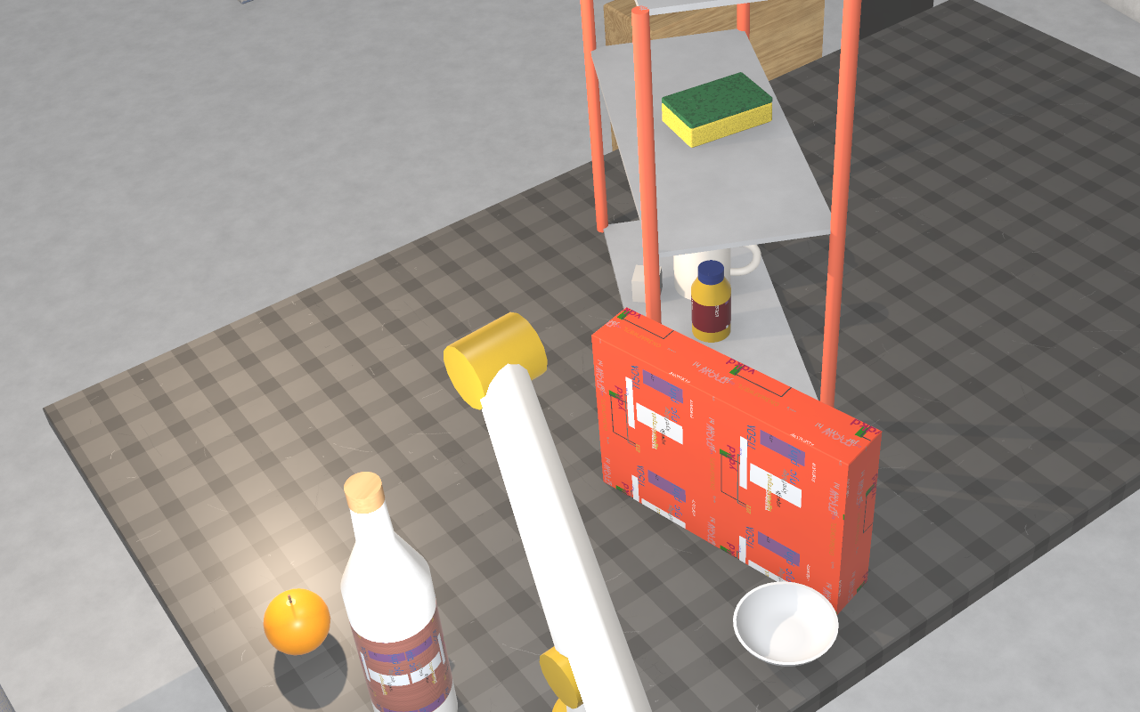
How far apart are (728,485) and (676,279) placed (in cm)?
42.8

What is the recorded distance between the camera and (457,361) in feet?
3.46

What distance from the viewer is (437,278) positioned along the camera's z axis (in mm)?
1814

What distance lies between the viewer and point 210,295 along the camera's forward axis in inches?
131.34

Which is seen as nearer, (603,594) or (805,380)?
(603,594)

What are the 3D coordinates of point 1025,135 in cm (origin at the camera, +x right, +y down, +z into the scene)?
(62.6, -30.3, 196.0)

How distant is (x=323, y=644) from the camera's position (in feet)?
4.55

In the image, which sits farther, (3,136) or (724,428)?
(3,136)

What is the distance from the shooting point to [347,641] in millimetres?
1388

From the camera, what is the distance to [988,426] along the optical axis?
1544mm

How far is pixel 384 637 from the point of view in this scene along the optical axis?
1190 mm

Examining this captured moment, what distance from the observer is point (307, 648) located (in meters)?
1.35

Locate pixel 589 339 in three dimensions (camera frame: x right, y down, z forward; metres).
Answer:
(0.023, -0.020, 1.702)

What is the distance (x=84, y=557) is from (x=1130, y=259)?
196.7 cm

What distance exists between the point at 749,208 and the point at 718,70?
0.898ft

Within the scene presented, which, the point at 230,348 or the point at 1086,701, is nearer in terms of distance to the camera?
the point at 230,348

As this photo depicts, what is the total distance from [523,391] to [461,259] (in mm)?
823
